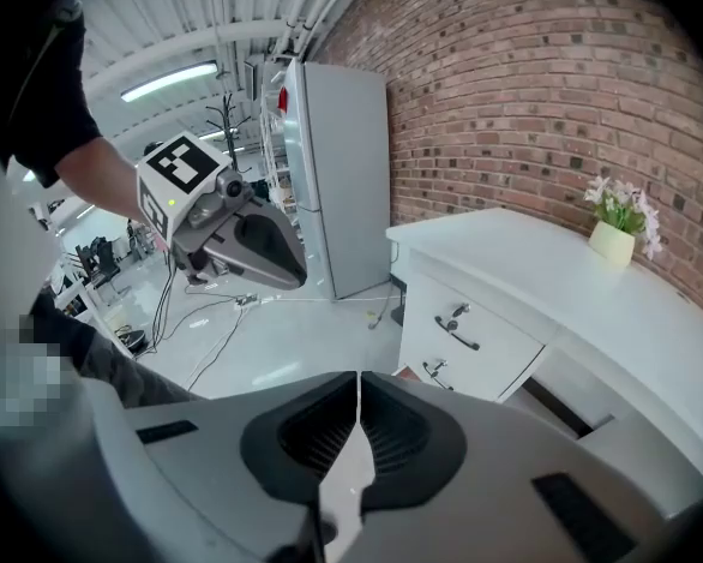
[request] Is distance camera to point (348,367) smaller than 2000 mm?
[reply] yes
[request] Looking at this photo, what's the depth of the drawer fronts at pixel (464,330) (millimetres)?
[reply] 327
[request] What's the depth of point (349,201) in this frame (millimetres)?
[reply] 1075
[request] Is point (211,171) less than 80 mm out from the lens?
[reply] no
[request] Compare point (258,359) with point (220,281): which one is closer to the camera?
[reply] point (258,359)
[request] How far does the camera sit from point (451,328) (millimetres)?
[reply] 329
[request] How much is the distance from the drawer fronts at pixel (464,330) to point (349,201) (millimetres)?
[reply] 990
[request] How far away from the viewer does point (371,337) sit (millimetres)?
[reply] 1071
